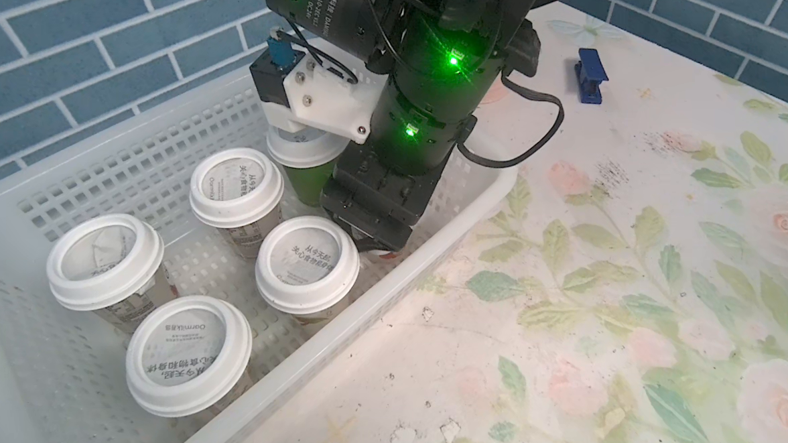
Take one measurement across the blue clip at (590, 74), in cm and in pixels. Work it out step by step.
True size: about 7.8 cm
Edge pixels: (586, 48), (596, 104)
Size in the image = sqrt((596 - 586)^2 + (104 - 48)^2) = 57 px
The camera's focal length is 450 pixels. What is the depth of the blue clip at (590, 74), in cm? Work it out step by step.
Distance = focal length * true size / size in the image = 450 * 7.8 / 57 = 61.6 cm
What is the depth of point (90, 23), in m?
0.467
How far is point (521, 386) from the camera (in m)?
0.354
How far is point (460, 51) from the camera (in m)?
0.227
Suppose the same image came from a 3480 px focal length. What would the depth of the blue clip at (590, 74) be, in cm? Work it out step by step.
Distance = focal length * true size / size in the image = 3480 * 7.8 / 57 = 476.2 cm
